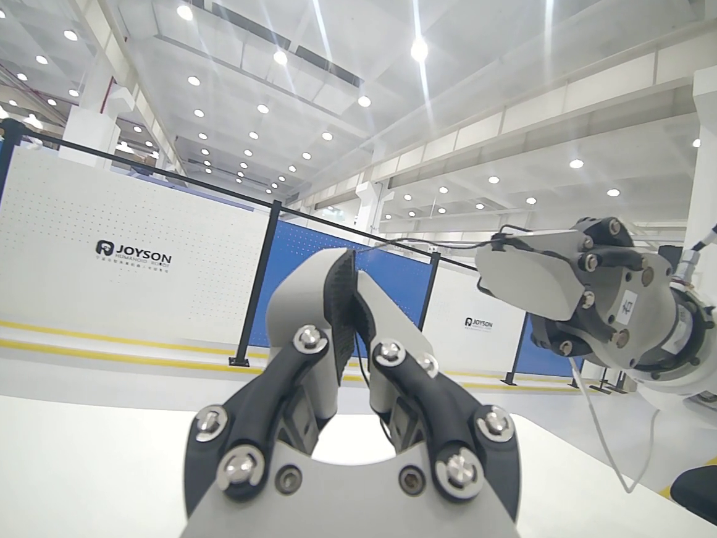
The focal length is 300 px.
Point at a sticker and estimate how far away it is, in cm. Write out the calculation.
Position in the image: (628, 302)
Edge pixels: (621, 323), (632, 291)
Apparent size = sqrt((632 - 621)^2 + (323 - 291)^2) = 34 px
Actual size ≈ 1.9 cm
Distance = focal length * actual size / apparent size = 300 * 1.9 / 34 = 16.8 cm
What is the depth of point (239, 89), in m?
5.11
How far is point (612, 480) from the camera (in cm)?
46.7
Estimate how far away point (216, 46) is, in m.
4.30
